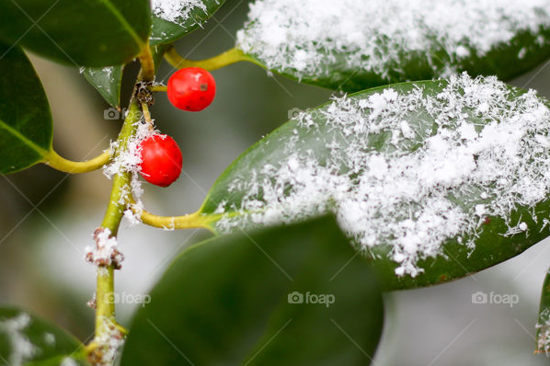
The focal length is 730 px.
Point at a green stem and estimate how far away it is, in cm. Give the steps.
Pixel: (207, 62)
Endpoints: (167, 60), (255, 61)
Size in the image = √((255 − 167)² + (61 − 60)²) = 88 px
Actual size ≈ 1.4 cm
Distance from the camera = focal length × actual size / size in the image = 730 × 1.4 / 88 = 11.6 cm
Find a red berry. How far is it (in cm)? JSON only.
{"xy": [160, 160], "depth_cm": 10.8}
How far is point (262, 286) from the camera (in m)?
0.082
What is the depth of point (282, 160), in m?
0.104
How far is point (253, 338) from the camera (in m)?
0.084
